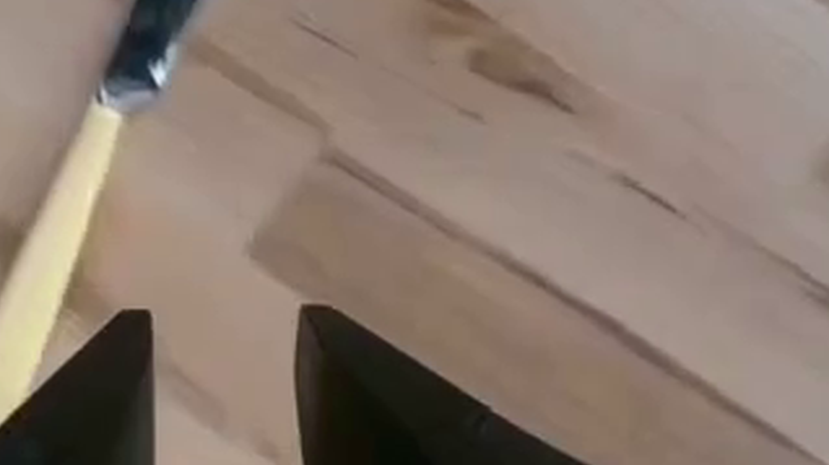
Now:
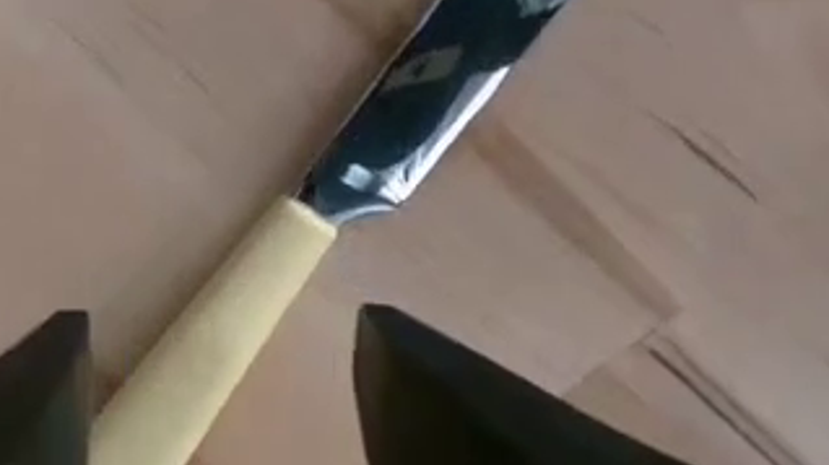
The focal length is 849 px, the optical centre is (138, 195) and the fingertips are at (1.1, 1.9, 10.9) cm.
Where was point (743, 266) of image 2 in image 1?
[361, 95]
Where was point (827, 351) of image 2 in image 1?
[426, 139]
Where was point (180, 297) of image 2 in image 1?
[45, 176]
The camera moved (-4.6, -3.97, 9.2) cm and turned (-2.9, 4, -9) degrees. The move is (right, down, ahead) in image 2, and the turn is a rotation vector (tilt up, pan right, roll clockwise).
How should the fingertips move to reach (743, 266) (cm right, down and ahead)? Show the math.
In image 1: (361, 95)
Lens distortion: small
With the camera's turn undone = (361, 95) rotated by (2.9, -4, 9) degrees = (316, 85)
Parallax in x = 316 - 743 = -427 px
Pixels from centre = 316 - 138 = 178 px
Depth = (focal length * move right - pixels from centre * move ahead) / parallax = (849 * (-4.6) - 178 * 9.2) / (-427) = (-3905.4 - 1637.6) / (-427) = -5543 / (-427) = 13.0 cm
Right of the camera = (x - centre x) * depth / focal length = (743 - 138) * 13.0 / 849 = 9.3 cm
Down from the camera = (y - centre y) * depth / focal length = (266 - 195) * 13.0 / 849 = 1.1 cm
From the fingertips = (right, down, depth) - fingertips = (9.3, 1.1, 13.0) - (1.1, 1.9, 10.9) = (8.2, -0.8, 2.1) cm
Would the fingertips close on that exact spot? no
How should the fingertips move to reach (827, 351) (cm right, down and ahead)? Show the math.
In image 1: (426, 139)
Lens distortion: small
With the camera's turn undone = (426, 139) rotated by (2.9, -4, 9) degrees = (371, 138)
Parallax in x = 371 - 827 = -456 px
Pixels from centre = 371 - 138 = 233 px
Depth = (focal length * move right - pixels from centre * move ahead) / parallax = (849 * (-4.6) - 233 * 9.2) / (-456) = (-3905.4 - 2143.6) / (-456) = -6049 / (-456) = 13.3 cm
Right of the camera: about 11.0 cm
Down from the camera: about 2.5 cm
From the fingertips = (right, down, depth) - fingertips = (11.0, 2.5, 13.3) - (1.1, 1.9, 10.9) = (9.9, 0.6, 2.4) cm
Would the fingertips close on that exact spot? no
